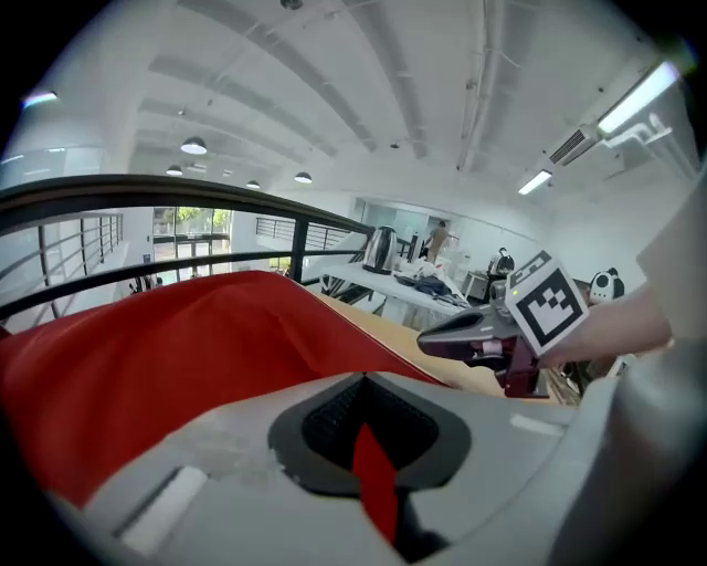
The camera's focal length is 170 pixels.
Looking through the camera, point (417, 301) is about 0.56 m away.
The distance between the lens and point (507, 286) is 0.15 m.
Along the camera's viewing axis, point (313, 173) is 5.07 m out.
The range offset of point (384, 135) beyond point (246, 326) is 3.03 m.
